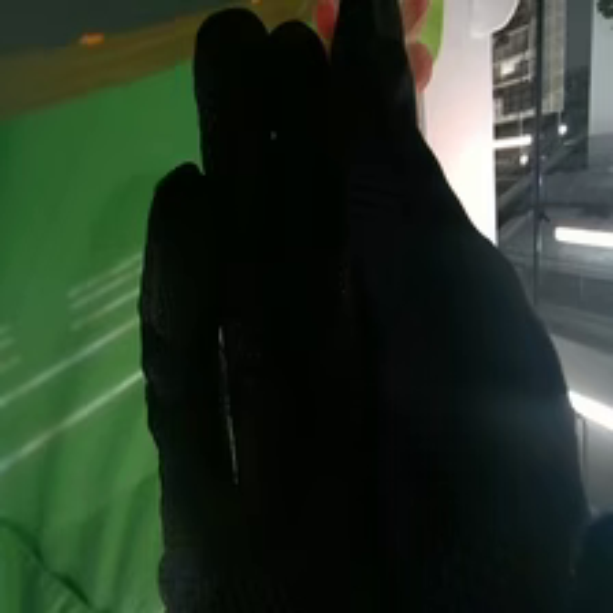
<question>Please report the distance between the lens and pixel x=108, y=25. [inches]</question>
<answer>Depth: 9.8 inches.</answer>
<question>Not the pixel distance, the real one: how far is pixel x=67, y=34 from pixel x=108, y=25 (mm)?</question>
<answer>My estimate is 29 millimeters.</answer>
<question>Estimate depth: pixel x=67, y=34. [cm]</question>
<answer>That's 23.8 centimeters.</answer>
